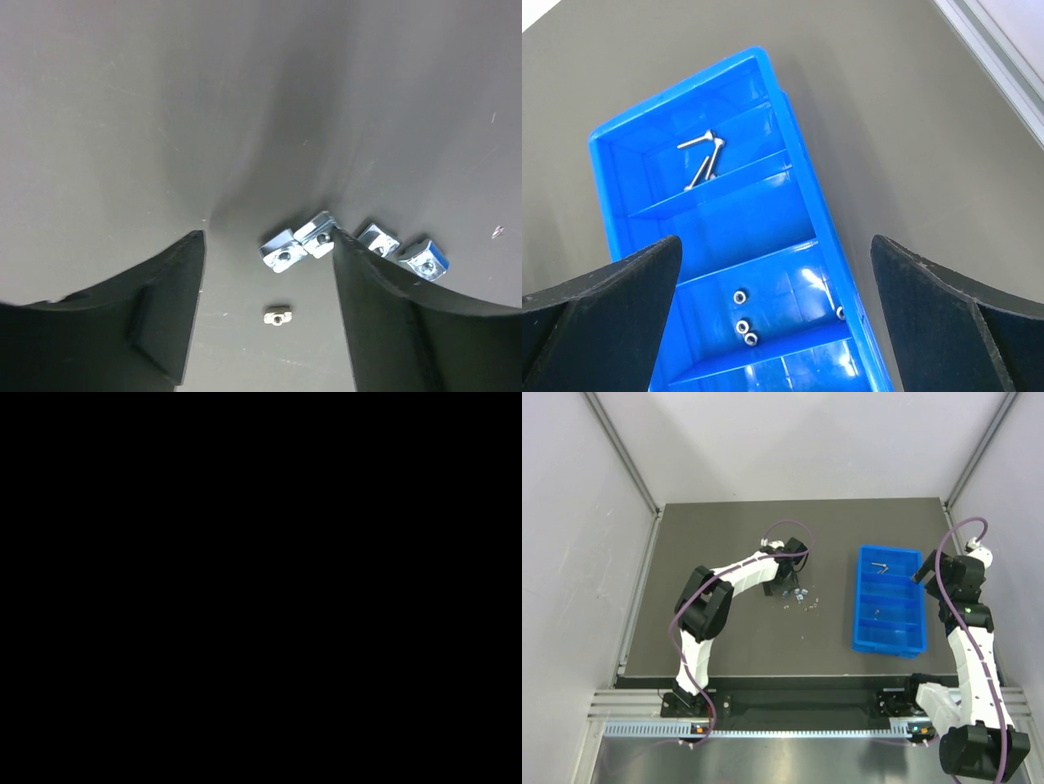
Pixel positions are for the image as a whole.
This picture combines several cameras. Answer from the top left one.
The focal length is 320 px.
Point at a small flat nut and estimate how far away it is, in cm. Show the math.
Location: (277, 315)
Endpoints: (263, 315), (292, 315)
Size in the image = 292 - 263 = 29 px
Real size: about 1.6 cm
Distance = focal length * real size / size in the image = 320 * 1.6 / 29 = 17.7 cm
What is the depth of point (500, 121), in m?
0.13
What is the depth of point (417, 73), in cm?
12.6
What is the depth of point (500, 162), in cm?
14.0
